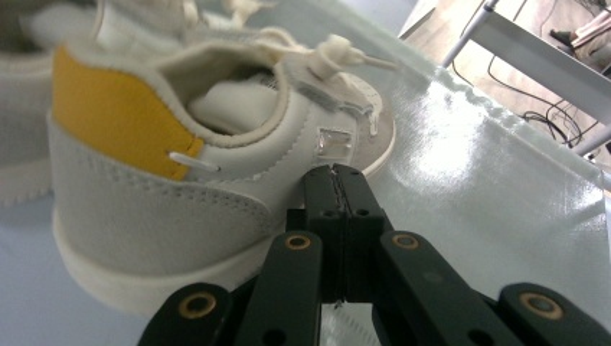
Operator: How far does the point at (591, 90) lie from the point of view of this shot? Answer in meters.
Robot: Estimated at 1.401 meters.
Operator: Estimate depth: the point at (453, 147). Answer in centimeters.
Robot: It's about 22.3 centimeters away.
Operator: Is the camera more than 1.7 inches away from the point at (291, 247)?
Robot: yes
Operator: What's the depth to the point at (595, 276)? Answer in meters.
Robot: I'd estimate 0.192 meters.
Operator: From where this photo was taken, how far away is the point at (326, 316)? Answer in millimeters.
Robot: Maybe 128 millimeters.
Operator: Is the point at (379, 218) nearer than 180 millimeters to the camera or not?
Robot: yes
